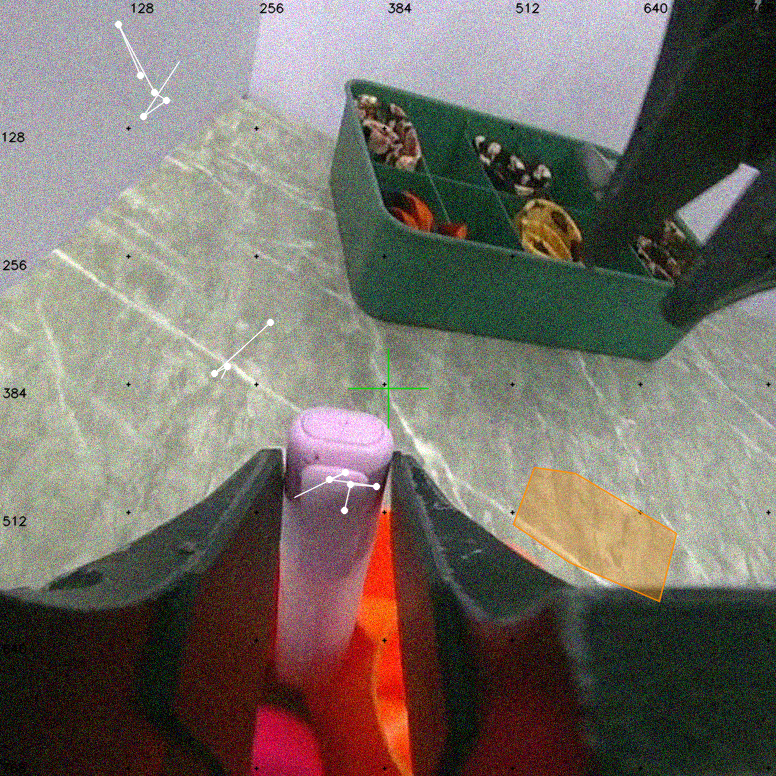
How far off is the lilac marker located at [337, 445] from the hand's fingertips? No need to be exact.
1 centimetre

